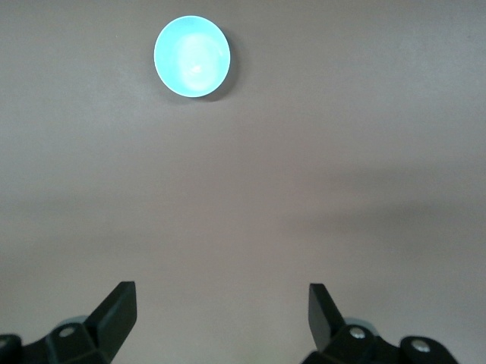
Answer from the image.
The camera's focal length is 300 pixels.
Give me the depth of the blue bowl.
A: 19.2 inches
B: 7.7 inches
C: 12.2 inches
A: 19.2 inches

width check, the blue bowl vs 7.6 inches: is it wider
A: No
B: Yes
A: No

